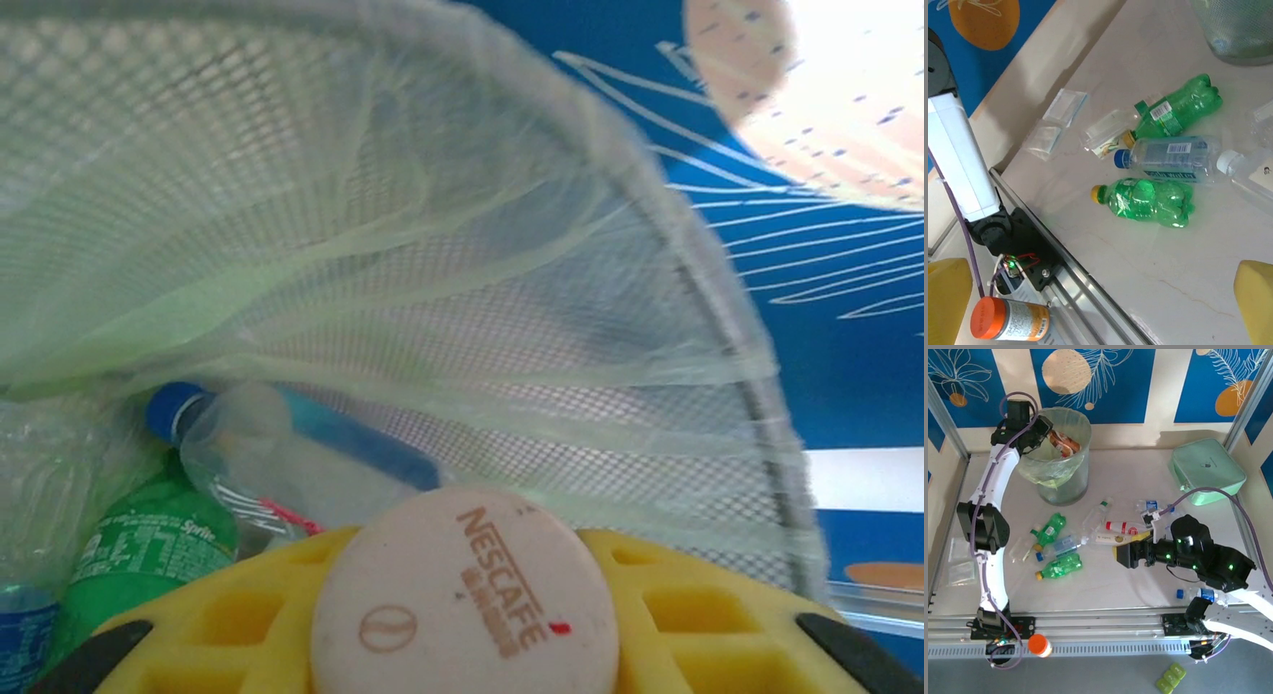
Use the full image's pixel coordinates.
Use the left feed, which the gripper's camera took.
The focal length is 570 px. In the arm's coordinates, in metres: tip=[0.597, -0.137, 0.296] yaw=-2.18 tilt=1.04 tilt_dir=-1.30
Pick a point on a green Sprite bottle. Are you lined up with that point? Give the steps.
Green Sprite bottle: at (146, 552)
Going straight down, the gripper lands at: (90, 530)
Gap right in the image ≈ 0.015 m
Gap up in the image ≈ -0.009 m
Image right, in the arm's axes = (cos(yaw), sin(yaw)) = (cos(-2.18), sin(-2.18)) = (-0.572, -0.820)
Image up, in the arm's axes = (-sin(yaw), cos(yaw)) = (0.820, -0.572)
Move = gap right · image right + gap up · image up = 0.015 · (-0.572, -0.820) + (-0.009) · (0.820, -0.572) = (-0.016, -0.007) m
Goal = tip + move = (0.597, -0.137) + (-0.016, -0.007) = (0.581, -0.144) m
Length of the move = √((-0.016)² + (-0.007)²) = 0.017 m
Lined up (within 0.02 m)? 0.017 < 0.02, so yes
